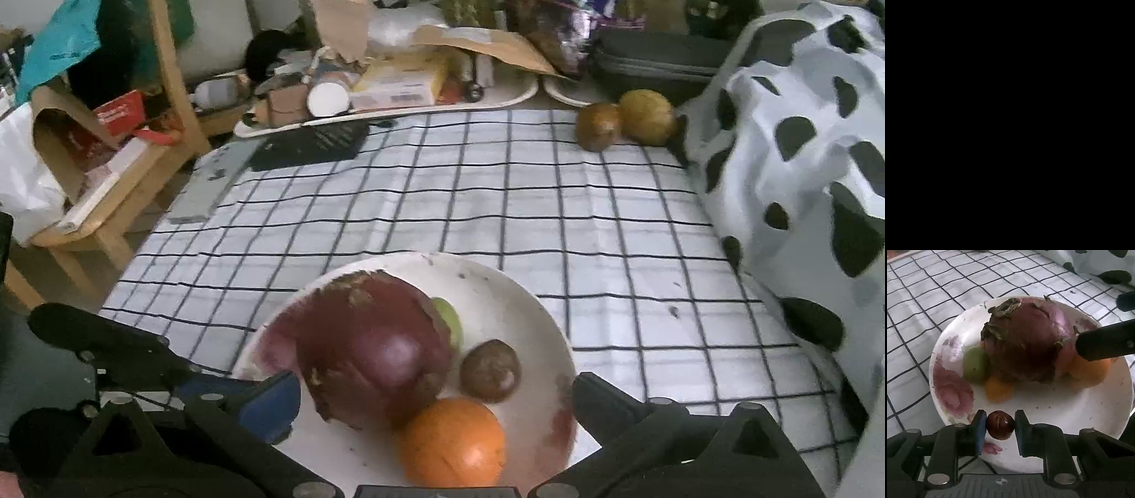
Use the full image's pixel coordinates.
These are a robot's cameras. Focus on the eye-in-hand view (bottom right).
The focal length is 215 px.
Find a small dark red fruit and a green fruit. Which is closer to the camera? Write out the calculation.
Small dark red fruit: pixel (999, 424), depth ≈ 13.4 cm
Green fruit: pixel (975, 363), depth ≈ 19.5 cm
Depths: 13.4 < 19.5
Closer to the camera: small dark red fruit
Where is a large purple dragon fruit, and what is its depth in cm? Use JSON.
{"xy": [1028, 344], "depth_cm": 14.8}
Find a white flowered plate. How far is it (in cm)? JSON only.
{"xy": [1089, 410], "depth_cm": 19.6}
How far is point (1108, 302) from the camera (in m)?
0.315
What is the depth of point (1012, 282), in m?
0.323
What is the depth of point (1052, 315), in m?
0.153
